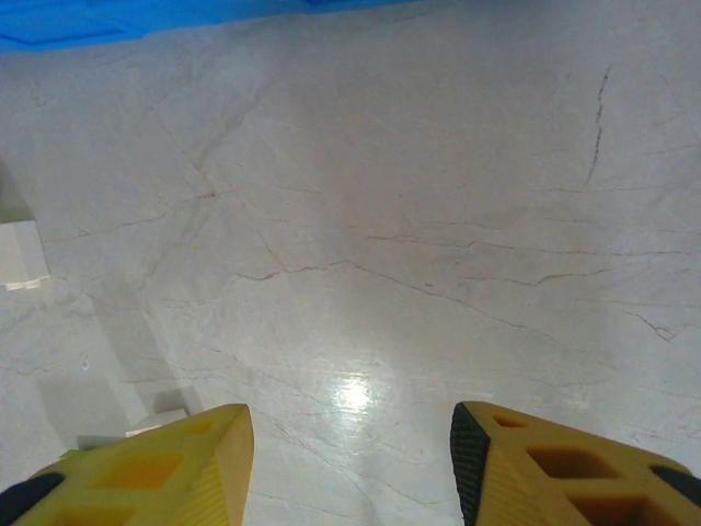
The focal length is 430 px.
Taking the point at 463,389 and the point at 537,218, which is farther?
the point at 463,389

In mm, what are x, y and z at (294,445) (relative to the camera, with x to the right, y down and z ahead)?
(-30, 107, 254)

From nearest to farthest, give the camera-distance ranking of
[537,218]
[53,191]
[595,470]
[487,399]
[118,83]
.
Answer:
[595,470], [537,218], [487,399], [118,83], [53,191]

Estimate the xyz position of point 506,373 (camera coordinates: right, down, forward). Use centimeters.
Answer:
(7.8, 5.2, 20.7)

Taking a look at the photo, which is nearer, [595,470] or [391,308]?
[595,470]

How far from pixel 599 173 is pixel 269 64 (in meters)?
0.16

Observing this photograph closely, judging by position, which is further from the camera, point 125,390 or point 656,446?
point 125,390

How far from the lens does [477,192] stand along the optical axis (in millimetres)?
194

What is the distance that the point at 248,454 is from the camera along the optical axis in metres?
0.09

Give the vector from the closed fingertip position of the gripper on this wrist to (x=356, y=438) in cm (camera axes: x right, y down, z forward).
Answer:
(0.5, 6.2, 14.7)

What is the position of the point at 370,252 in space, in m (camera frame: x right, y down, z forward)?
(0.013, -0.006, 0.215)

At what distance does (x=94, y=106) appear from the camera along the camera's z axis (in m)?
0.24

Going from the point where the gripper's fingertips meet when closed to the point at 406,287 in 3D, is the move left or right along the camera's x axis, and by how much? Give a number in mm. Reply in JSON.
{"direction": "right", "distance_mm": 29}

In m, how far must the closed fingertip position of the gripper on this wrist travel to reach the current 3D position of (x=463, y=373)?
0.14

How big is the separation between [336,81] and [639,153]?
0.13m

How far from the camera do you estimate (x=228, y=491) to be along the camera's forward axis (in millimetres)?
76

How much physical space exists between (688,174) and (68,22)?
271 mm

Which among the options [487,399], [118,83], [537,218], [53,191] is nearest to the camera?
[537,218]

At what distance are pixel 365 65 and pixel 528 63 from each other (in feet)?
0.23

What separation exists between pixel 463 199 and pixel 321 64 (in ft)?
0.30

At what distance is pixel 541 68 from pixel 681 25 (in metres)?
0.05

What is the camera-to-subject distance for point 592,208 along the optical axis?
0.596 feet

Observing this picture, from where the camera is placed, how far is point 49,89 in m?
0.25

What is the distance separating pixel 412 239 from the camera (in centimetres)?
20.7

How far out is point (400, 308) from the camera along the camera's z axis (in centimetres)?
21.6

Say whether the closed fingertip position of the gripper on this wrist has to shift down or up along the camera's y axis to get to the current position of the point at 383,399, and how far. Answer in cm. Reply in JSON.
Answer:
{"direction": "down", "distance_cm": 3.7}

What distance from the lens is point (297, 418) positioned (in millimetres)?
249
